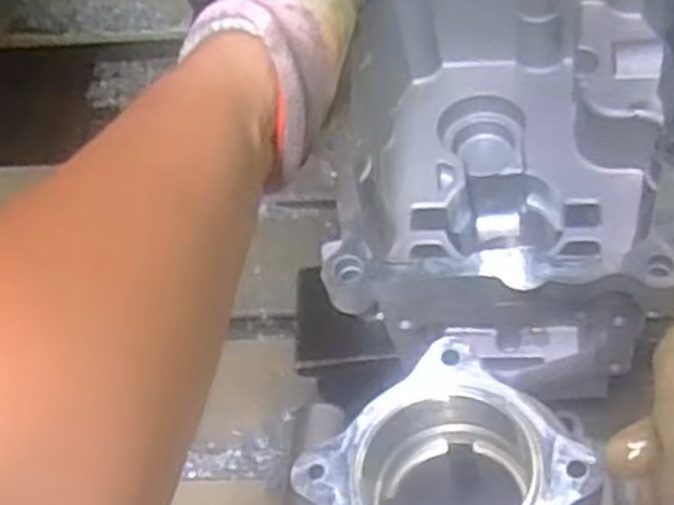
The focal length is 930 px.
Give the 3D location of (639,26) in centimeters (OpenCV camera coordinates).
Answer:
(16.8, -12.6, 51.1)

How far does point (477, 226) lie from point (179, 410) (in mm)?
323

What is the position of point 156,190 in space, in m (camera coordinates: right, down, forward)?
(-0.056, -0.019, 0.314)

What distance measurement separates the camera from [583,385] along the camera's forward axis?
1.564 ft

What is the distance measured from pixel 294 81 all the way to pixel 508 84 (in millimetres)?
199

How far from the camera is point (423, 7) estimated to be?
0.55 meters

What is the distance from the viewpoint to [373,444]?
0.36 meters

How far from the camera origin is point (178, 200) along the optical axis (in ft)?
1.03

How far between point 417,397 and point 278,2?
183 mm

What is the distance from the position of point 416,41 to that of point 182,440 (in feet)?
1.11

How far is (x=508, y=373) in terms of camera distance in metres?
0.49

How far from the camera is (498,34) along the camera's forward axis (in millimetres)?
553

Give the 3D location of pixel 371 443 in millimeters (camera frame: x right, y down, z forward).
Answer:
(14, 74, 358)

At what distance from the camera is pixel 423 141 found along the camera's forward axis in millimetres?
548

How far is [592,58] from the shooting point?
0.51 meters

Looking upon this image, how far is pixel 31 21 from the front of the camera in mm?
1507
